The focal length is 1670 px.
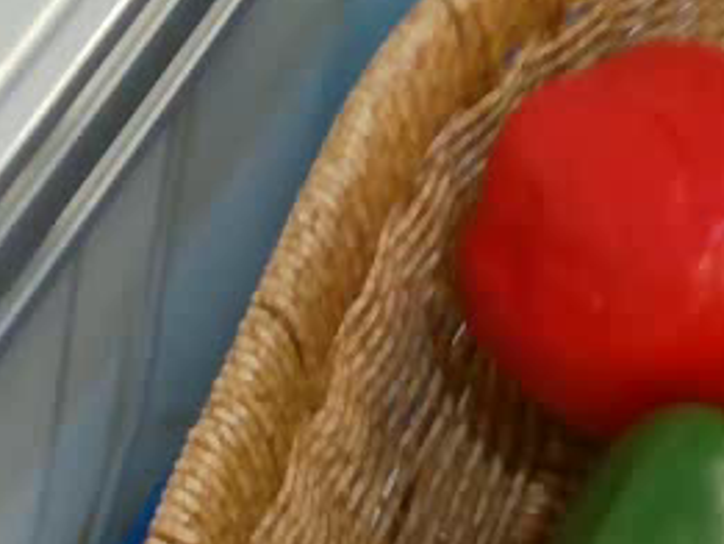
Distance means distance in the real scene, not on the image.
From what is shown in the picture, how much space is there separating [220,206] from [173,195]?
0.174ft

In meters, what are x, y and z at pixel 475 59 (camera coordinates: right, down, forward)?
(0.022, -0.041, 0.324)

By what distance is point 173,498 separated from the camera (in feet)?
0.871

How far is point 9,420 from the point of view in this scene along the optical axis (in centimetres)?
55.0

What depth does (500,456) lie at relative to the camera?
0.337 m

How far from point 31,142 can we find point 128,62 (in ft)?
0.137

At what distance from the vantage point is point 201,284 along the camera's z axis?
665mm

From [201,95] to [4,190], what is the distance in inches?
6.30

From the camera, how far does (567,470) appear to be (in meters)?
0.339

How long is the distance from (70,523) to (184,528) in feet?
1.233

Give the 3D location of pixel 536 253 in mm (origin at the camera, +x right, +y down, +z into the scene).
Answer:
(31, -3, 301)

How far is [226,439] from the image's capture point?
0.272 meters

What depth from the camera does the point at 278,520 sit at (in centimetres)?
29.2

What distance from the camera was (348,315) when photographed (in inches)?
12.06

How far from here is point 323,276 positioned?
296mm

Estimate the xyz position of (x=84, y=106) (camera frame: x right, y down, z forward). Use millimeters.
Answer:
(-73, -43, 458)

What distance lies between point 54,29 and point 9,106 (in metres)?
0.027

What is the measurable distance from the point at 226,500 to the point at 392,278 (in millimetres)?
65
